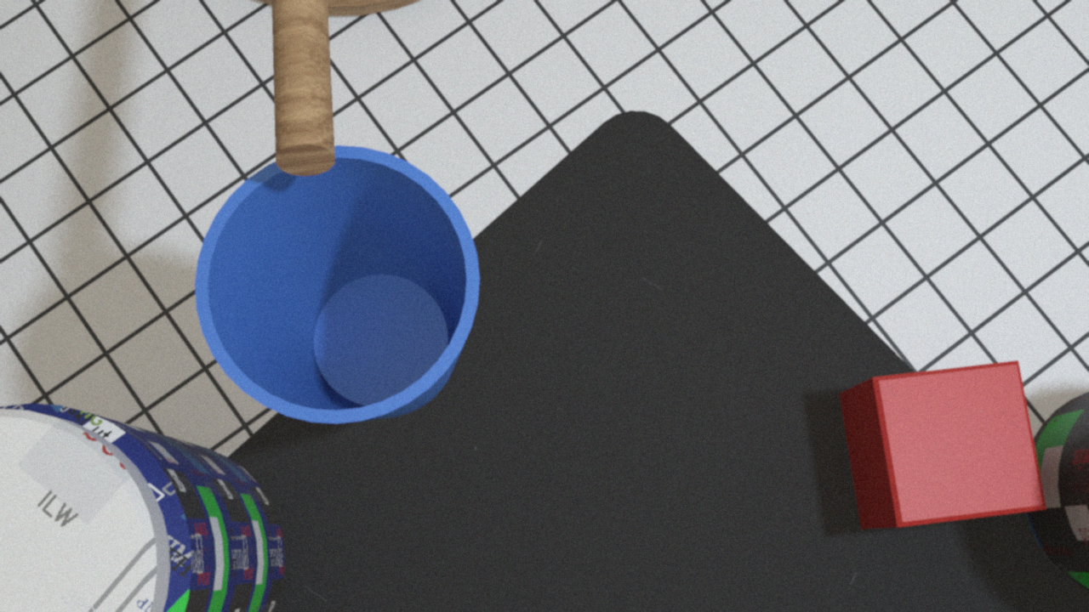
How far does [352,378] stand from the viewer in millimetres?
376

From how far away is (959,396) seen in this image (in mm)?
401

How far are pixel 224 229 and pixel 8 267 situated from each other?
197 mm

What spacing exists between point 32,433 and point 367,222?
0.324ft

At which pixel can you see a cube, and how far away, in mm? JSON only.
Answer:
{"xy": [941, 446], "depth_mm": 398}

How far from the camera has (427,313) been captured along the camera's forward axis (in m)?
0.380

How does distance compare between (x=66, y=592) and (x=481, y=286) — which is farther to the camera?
(x=481, y=286)

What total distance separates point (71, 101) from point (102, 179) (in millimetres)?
33

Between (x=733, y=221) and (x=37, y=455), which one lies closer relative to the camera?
(x=37, y=455)

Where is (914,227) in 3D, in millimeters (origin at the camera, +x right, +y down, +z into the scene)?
(134, -28, 460)

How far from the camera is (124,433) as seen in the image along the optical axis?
0.318 m

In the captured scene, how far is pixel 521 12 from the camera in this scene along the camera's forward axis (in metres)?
0.474

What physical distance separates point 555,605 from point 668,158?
0.164m

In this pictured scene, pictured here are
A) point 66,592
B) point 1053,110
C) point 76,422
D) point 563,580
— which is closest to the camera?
point 66,592

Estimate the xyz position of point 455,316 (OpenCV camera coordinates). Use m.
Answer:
(-0.024, 0.003, 0.338)

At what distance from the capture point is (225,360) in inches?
11.40

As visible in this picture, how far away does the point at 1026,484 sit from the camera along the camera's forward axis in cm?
39.6

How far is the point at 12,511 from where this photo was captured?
294 mm
